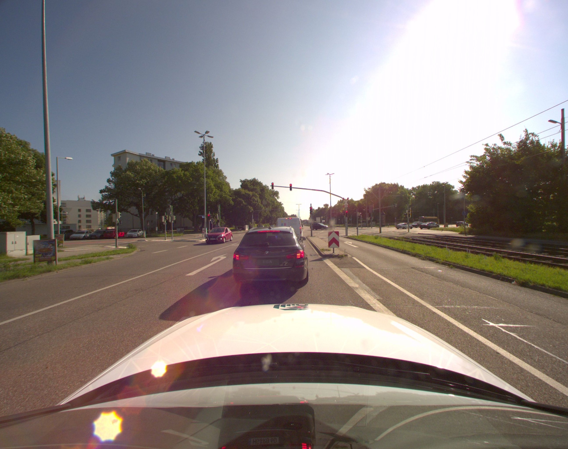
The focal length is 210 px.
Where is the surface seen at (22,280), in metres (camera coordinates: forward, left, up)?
(6.98, 8.72, -1.87)

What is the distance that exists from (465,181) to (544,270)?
26.5 metres

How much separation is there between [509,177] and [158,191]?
6534cm

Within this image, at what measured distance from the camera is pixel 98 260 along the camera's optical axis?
1047cm

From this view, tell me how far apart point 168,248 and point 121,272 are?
29.6 ft

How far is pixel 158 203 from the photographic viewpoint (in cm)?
4848

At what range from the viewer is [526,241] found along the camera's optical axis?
16.5 m

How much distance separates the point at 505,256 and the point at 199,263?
13.7m

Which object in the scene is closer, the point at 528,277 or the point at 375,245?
the point at 528,277

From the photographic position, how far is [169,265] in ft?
28.9

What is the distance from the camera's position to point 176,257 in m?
10.9

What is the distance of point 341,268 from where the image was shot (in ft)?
23.4

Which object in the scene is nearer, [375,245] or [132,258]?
[132,258]

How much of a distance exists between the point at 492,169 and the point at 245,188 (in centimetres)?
5514

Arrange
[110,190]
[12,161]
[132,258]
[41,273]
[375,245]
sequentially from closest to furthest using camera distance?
[41,273] < [132,258] < [375,245] < [12,161] < [110,190]

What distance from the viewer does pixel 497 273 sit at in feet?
19.8

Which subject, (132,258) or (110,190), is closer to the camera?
(132,258)

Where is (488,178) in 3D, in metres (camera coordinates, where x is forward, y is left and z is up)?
(23.01, -21.71, 4.80)

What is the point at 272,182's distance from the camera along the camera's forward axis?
87.9 ft

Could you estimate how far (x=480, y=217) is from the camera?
89.5 feet

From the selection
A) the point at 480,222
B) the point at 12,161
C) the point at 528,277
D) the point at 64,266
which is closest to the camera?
the point at 528,277

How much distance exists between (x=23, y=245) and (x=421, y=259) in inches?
968

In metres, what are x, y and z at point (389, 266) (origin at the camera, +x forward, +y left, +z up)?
(7.49, -3.57, -1.52)
